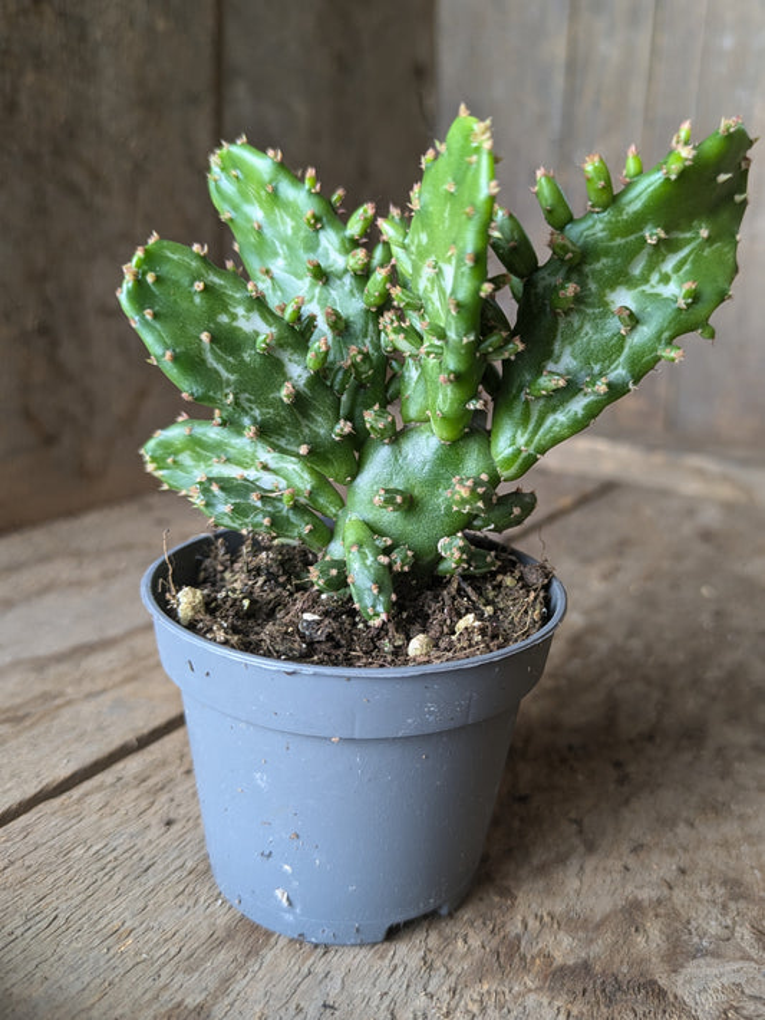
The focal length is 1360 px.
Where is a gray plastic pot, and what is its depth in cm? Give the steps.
Location: (343, 772)
Endpoints: (188, 726), (490, 818)
Apparent size = √((490 - 188)² + (818 - 726)²) = 316 px
True size ≈ 6.3 cm
Depth = focal length × true size / apparent size = 1360 × 6.3 / 316 = 27.1 cm
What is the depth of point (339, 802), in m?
0.27
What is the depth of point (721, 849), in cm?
30.7
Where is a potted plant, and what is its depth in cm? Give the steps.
Location: (393, 483)
Endpoints: (256, 920), (485, 127)
Apparent size = √((485 - 256)² + (920 - 127)²) = 825 px
True size ≈ 16.6 cm
Depth = focal length × true size / apparent size = 1360 × 16.6 / 825 = 27.4 cm
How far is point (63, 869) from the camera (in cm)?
29.1
